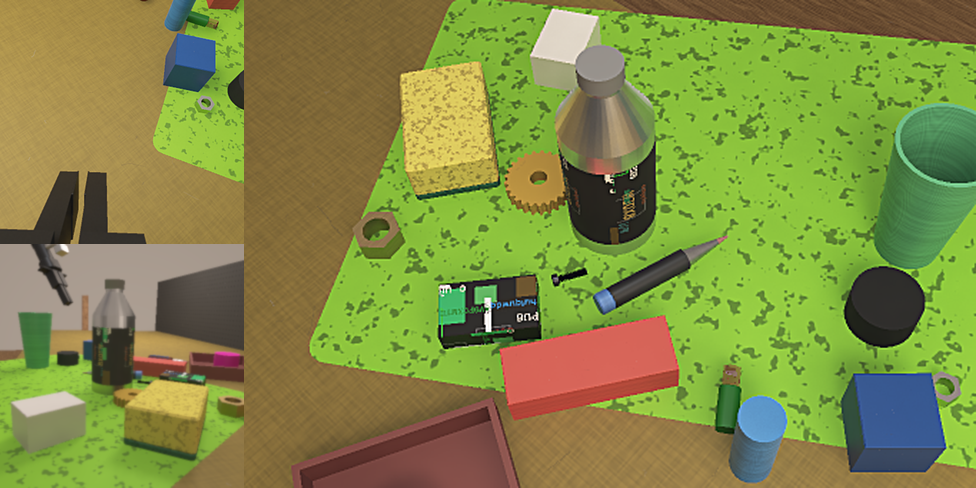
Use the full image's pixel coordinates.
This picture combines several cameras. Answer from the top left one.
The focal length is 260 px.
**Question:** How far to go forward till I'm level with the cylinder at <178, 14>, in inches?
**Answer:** 9.4 in.

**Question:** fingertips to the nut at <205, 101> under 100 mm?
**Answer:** No.

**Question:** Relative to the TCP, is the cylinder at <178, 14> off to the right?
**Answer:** Yes.

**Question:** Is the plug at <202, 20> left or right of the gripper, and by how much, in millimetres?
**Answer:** Right 153 mm.

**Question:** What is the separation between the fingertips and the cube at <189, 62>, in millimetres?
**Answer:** 220 mm.

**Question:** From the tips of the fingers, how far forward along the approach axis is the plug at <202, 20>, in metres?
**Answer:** 0.265 m.

